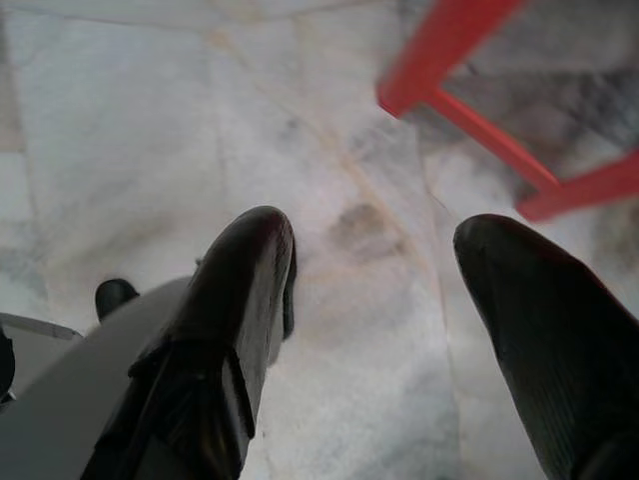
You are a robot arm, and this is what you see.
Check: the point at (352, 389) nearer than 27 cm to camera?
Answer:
No.
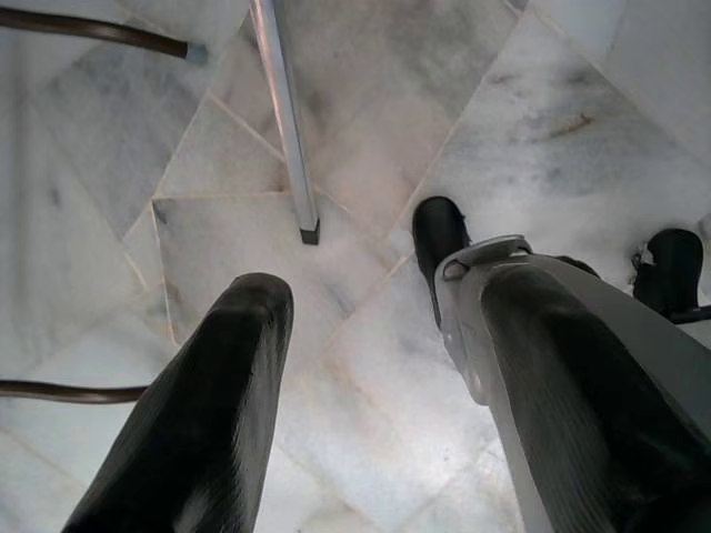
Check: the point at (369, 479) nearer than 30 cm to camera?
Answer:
No.
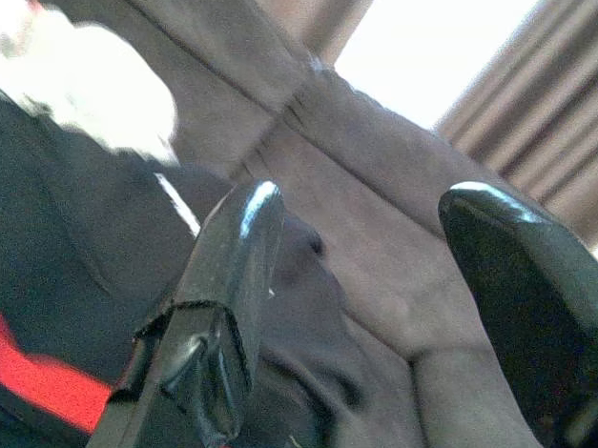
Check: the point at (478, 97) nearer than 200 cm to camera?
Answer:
Yes.
